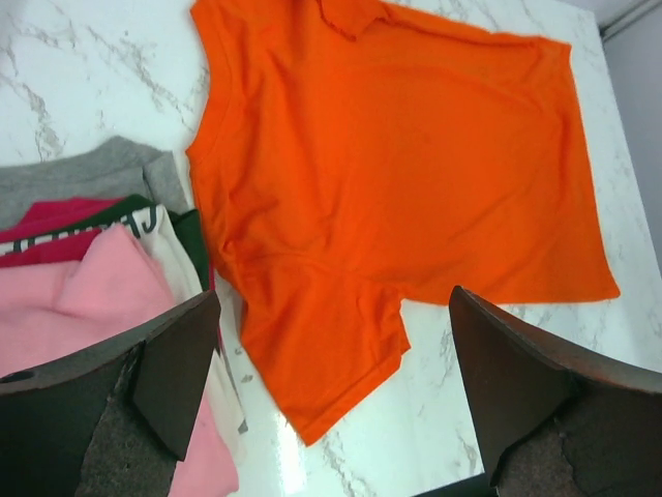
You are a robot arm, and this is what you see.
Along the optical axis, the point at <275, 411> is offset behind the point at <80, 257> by 10.7 cm.
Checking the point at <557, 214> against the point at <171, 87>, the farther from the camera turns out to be the point at <557, 214>.
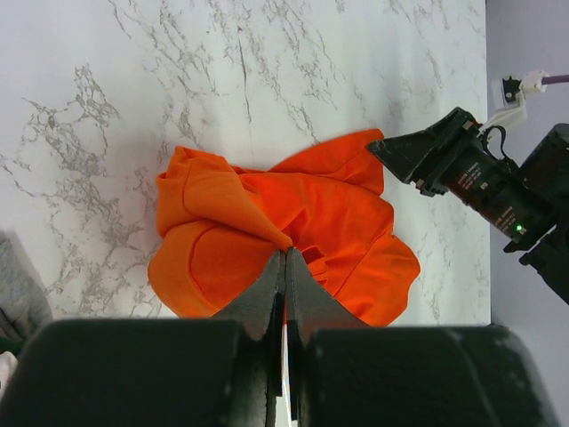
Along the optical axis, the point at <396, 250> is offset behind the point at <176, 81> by 15.8 cm.
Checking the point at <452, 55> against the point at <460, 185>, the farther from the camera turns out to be the point at <452, 55>.
